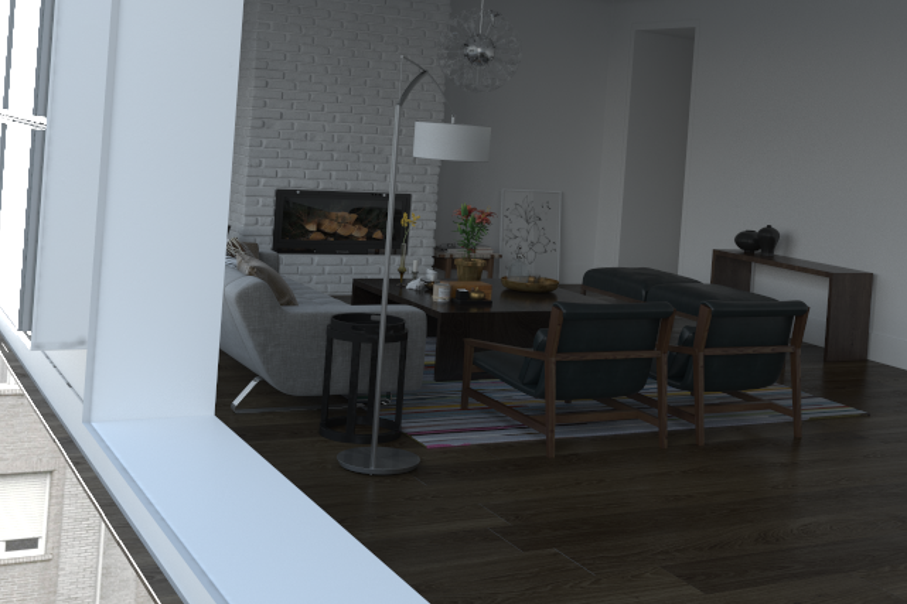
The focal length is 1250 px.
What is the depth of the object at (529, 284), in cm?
826.7
